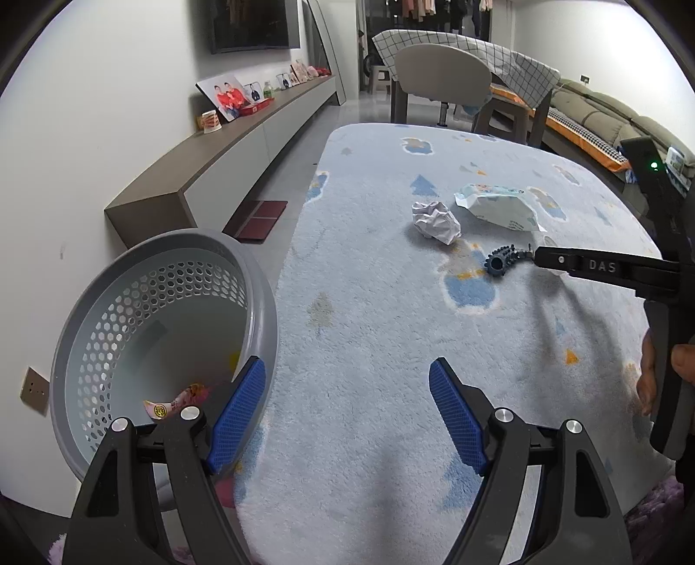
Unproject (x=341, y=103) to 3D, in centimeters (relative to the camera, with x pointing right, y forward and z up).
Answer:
(-7.5, 251.7, 215.9)

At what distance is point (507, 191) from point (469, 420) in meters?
0.257

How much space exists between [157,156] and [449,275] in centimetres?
97.2

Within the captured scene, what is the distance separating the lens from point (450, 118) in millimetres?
2157

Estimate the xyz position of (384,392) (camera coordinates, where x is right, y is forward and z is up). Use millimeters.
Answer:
(22, 153, -61)

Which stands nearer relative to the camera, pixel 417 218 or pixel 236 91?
pixel 417 218

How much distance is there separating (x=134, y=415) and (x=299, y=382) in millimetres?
272

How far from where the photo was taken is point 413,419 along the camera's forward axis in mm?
141

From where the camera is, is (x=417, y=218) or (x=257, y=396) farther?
(x=417, y=218)

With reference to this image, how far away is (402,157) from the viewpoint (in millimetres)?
364

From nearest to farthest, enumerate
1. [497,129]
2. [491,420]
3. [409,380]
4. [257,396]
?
[491,420] → [257,396] → [409,380] → [497,129]

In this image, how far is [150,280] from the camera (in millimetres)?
253

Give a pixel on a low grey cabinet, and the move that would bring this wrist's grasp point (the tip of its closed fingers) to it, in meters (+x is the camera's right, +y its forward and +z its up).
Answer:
[216, 173], offset (-0.350, 0.472, 0.349)

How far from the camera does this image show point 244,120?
83.2 centimetres

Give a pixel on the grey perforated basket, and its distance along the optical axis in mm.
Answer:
(260,283), 185 mm

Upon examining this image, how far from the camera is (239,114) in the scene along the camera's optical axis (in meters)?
0.884

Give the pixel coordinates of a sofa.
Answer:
[608, 121]

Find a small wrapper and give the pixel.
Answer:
(177,404)

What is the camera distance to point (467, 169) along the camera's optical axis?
347 mm

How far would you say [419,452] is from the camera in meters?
0.128

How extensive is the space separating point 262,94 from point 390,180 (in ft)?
4.133
